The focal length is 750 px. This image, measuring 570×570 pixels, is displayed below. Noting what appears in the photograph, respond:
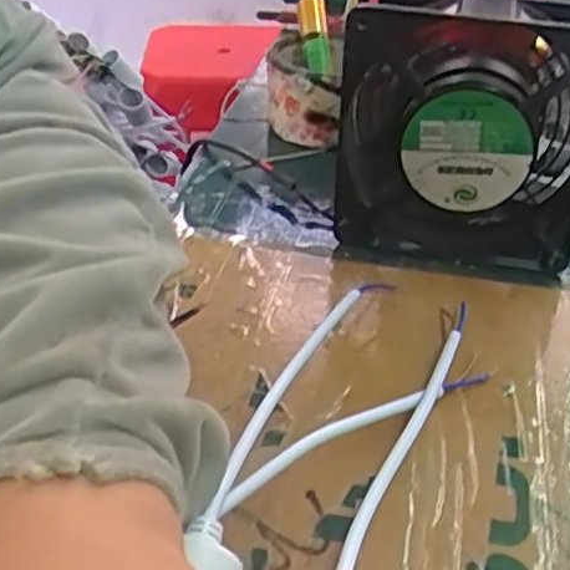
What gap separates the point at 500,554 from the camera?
0.240 meters

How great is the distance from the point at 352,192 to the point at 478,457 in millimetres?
155

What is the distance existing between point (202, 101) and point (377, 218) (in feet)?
2.528

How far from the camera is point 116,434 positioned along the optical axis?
0.184 meters

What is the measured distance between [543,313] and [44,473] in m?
0.252

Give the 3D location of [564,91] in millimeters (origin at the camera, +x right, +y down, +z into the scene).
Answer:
(122, -84, 328)

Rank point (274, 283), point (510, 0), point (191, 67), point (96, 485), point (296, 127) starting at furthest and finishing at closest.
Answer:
point (191, 67) → point (296, 127) → point (274, 283) → point (510, 0) → point (96, 485)

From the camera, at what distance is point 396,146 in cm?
36.3

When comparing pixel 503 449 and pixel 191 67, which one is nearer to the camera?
pixel 503 449

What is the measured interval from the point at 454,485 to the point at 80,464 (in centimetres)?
14.5

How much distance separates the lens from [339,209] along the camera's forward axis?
385 mm

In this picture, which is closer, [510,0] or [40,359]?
[40,359]

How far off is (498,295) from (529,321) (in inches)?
0.92

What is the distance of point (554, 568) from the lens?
0.236 meters

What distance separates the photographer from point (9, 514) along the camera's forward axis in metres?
0.159

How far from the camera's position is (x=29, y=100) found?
0.921 feet

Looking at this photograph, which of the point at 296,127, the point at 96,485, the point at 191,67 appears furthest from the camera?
the point at 191,67

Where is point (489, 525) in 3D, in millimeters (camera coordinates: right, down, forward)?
(70, 82, 250)

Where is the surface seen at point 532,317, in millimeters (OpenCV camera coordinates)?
(115, 15, 345)

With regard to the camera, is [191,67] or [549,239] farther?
[191,67]

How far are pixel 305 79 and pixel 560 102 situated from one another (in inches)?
6.69

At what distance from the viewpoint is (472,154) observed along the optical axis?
0.348m

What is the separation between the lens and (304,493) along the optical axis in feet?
0.854
